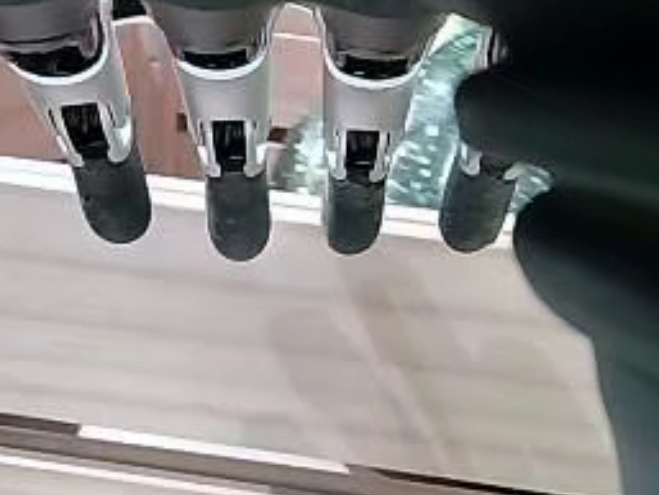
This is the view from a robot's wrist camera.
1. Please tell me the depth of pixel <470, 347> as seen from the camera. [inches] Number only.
9.7
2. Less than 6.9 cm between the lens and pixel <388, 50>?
No
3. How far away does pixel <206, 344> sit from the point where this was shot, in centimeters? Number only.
25.5
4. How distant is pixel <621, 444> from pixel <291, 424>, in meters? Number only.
0.189
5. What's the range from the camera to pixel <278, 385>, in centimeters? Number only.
25.5
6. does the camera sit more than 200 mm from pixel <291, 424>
Yes
